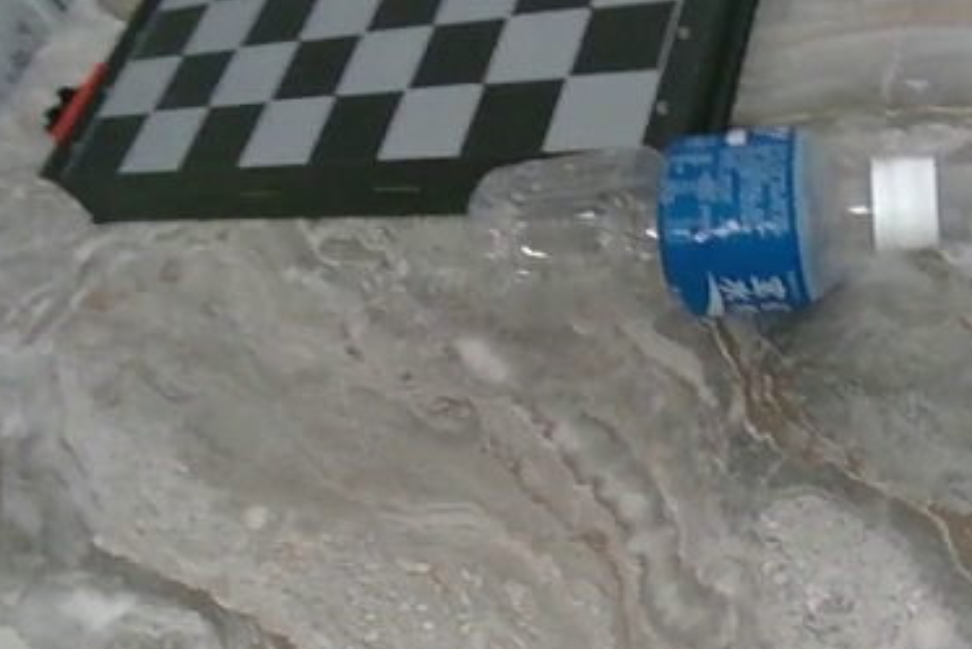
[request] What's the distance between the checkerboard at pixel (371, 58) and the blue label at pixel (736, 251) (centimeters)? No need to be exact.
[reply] It comes to 23 cm.
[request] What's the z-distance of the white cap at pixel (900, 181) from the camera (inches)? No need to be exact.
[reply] I'd estimate 13 in.
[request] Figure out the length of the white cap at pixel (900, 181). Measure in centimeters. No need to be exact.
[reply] About 3 cm.
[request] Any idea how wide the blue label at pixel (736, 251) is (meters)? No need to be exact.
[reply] About 0.05 m, judging by the image.
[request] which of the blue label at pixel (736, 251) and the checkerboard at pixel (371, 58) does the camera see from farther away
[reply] My answer is the checkerboard.
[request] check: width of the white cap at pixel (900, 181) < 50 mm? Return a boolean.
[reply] True
